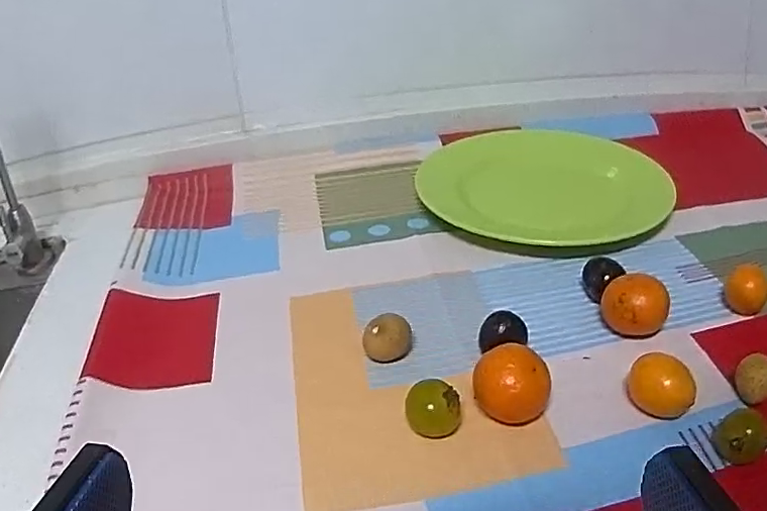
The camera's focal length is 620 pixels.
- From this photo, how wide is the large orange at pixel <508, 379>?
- 3.8 centimetres
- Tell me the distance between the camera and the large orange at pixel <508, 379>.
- 28.7 centimetres
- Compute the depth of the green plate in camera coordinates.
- 51.5 centimetres
